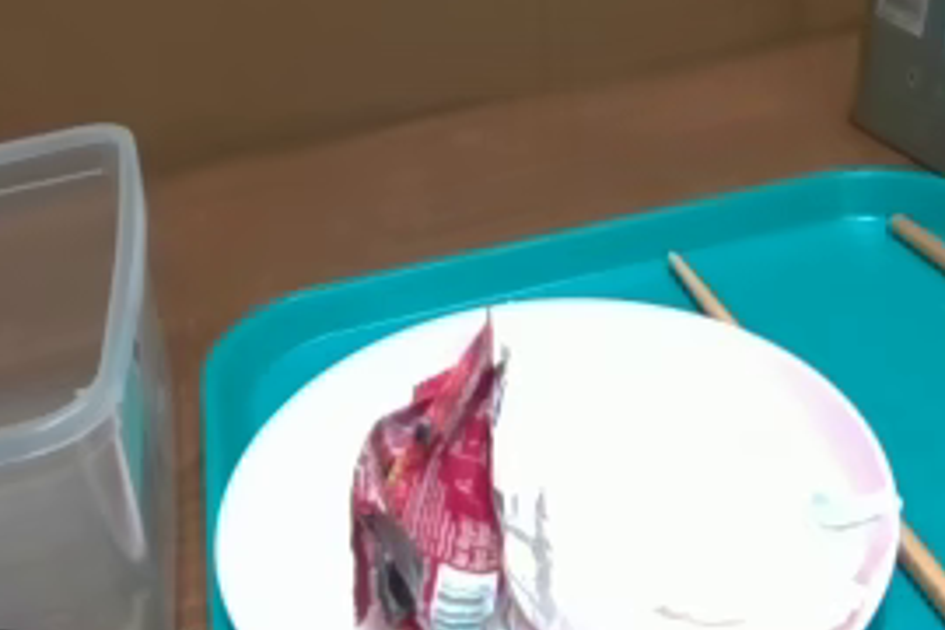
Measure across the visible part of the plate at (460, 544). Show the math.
Real size: about 18.0 cm
Opposite edges: (215, 544), (897, 544)
Size in the image = 897 - 215 = 682 px
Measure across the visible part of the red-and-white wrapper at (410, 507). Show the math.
Real size: about 3.7 cm
Opposite edges: (350, 510), (493, 503)
Size in the image = sqrt((493 - 350)^2 + (510 - 503)^2) = 143 px
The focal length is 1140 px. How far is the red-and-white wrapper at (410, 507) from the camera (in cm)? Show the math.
Distance from the camera = focal length * real size / size in the image = 1140 * 3.7 / 143 = 29.5 cm
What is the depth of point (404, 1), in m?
0.593
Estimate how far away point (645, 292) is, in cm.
43.7
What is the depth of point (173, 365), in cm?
45.0
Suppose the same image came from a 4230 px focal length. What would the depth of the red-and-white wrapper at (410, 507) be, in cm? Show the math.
Distance from the camera = focal length * real size / size in the image = 4230 * 3.7 / 143 = 109.4 cm
